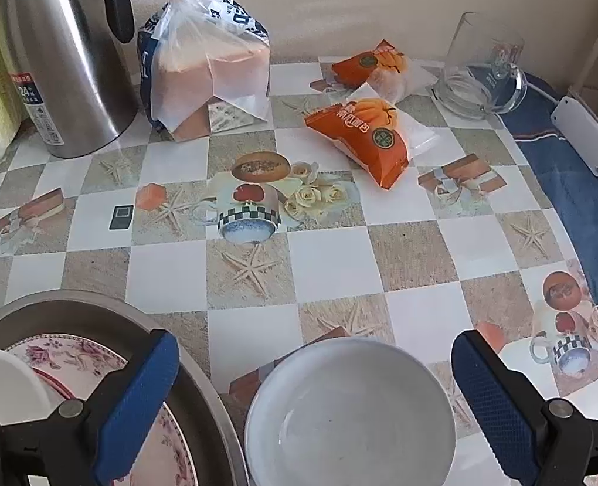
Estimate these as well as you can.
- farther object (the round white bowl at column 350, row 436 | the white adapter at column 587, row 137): The white adapter.
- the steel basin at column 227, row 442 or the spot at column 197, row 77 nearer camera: The steel basin at column 227, row 442.
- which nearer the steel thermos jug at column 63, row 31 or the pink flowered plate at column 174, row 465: The pink flowered plate.
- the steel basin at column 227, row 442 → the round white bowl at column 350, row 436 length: 0.084 metres.
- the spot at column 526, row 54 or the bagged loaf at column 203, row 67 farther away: The spot at column 526, row 54.
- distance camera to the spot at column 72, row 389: 0.187 metres.
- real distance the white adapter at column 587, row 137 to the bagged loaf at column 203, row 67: 0.464 metres.
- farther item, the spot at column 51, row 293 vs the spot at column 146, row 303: The spot at column 146, row 303.
